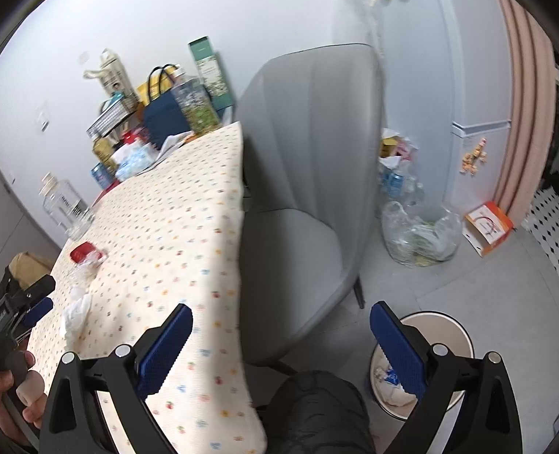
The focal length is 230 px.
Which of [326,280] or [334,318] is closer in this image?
[326,280]

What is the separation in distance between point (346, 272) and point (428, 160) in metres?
0.73

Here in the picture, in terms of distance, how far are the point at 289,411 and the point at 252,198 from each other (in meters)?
0.63

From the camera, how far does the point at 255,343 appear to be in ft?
1.48

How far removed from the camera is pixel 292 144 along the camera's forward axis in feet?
1.86

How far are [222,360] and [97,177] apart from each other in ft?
2.90

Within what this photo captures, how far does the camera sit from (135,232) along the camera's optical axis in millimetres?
340

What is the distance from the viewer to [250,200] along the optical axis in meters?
0.76

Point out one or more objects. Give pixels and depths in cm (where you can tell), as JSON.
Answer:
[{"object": "bottle", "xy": [67, 206]}, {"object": "orange box", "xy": [489, 226]}, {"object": "beige trash bin", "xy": [463, 340]}, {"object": "grey chair", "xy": [310, 171], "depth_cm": 57.8}]

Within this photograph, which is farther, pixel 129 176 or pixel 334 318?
pixel 334 318

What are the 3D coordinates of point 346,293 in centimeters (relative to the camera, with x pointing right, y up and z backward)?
(16.0, -15.6, -50.0)

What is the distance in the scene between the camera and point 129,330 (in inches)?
7.65

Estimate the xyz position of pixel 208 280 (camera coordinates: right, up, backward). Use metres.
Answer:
(-0.074, -0.055, -0.221)

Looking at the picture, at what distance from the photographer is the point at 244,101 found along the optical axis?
22.37 inches

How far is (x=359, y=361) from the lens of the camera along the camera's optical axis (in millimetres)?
694

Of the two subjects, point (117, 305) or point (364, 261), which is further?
point (364, 261)

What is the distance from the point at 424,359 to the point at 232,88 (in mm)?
1086

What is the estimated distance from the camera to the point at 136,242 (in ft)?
1.03
